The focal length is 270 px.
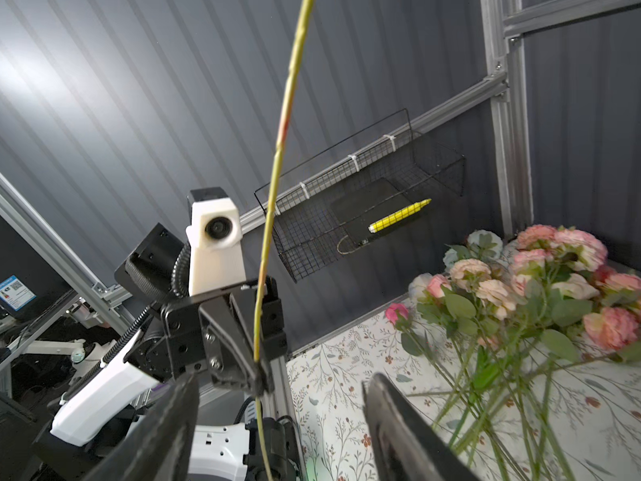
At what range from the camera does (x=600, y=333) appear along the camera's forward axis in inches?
20.30

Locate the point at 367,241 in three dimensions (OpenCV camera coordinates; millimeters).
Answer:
(85, 1, 541)

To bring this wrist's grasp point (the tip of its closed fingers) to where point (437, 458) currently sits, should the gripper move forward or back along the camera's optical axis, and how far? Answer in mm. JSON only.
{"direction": "back", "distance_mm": 31}

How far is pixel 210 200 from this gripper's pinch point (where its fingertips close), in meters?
0.15

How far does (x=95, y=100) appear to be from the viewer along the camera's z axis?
44.0 centimetres

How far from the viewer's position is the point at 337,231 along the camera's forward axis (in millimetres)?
644

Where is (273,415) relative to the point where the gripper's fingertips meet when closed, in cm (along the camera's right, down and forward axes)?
(-10.1, 33.4, 53.6)

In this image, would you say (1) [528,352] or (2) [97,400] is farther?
(1) [528,352]

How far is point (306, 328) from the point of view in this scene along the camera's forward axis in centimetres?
79.3

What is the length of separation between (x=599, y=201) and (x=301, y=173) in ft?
1.99

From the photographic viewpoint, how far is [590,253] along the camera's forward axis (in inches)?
21.95

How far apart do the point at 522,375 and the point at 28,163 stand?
0.99 m

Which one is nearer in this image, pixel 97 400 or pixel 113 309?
pixel 97 400

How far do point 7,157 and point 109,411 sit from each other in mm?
494

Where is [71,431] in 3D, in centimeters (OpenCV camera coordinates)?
(-33.4, 24.1, 32.2)

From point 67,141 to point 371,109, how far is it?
2.015ft

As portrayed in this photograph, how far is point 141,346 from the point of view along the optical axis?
0.923 ft

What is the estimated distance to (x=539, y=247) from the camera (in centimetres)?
68.2

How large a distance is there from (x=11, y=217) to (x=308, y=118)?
62.3 centimetres

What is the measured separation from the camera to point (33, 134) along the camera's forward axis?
0.43 m

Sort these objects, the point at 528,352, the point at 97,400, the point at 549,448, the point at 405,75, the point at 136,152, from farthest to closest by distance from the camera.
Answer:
the point at 405,75
the point at 528,352
the point at 136,152
the point at 549,448
the point at 97,400

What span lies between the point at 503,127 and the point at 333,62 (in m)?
0.43

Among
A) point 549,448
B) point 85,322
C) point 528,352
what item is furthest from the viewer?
point 85,322

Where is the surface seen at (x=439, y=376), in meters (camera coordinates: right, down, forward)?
(0.230, 0.252, 0.581)

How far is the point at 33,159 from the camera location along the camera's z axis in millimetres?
445

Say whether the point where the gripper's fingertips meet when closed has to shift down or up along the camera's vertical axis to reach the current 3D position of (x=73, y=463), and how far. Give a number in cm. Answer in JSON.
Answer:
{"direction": "down", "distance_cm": 23.8}

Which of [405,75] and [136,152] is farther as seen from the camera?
[405,75]
